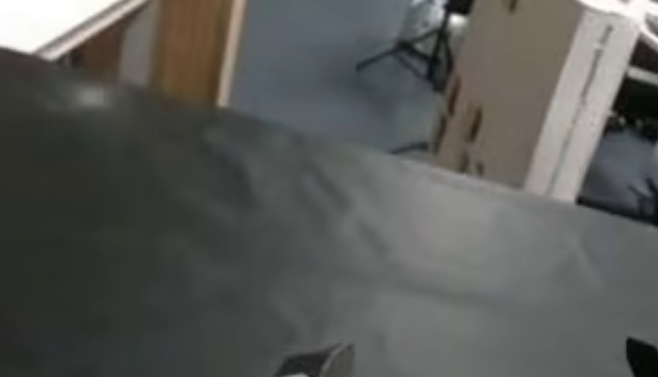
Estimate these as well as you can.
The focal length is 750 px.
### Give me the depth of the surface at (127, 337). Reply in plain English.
The distance from the camera to the surface at (127, 337) comes out to 0.386 meters.

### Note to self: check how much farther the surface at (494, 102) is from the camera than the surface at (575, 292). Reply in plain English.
The distance from the camera to the surface at (494, 102) exceeds that to the surface at (575, 292) by 1.035 meters.

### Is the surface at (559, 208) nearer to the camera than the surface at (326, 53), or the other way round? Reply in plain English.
In the comparison between the surface at (326, 53) and the surface at (559, 208), the closer to the camera is the surface at (559, 208).

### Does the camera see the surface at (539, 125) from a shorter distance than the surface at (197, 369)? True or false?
false

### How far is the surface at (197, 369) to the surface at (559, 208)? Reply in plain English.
The surface at (559, 208) lies at a distance from the surface at (197, 369) of about 0.379 meters.

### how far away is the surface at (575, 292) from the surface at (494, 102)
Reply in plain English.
The distance separating the surface at (494, 102) and the surface at (575, 292) is roughly 1.081 meters.

